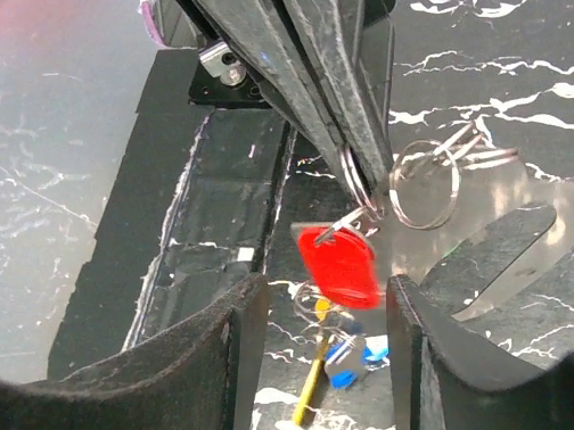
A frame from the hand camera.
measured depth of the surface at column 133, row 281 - 33.4 cm.
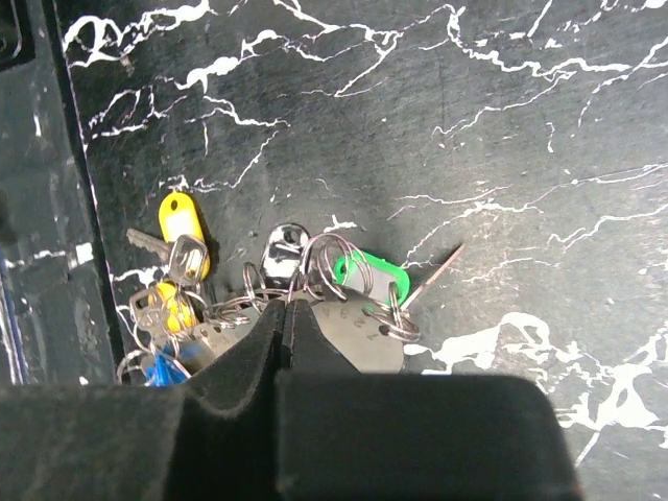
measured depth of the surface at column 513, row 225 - 20.8 cm.
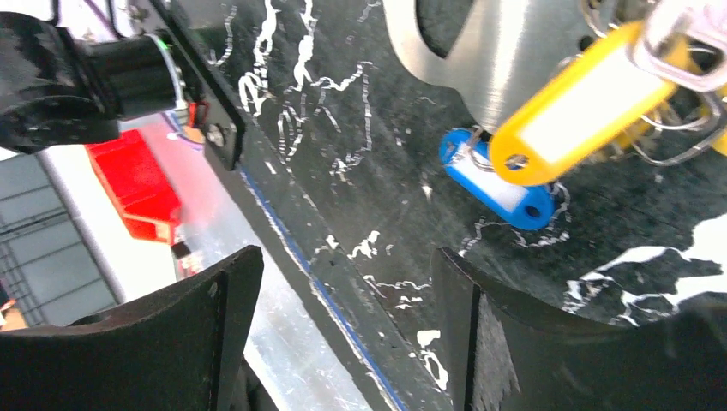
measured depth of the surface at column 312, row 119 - 21.4 cm.
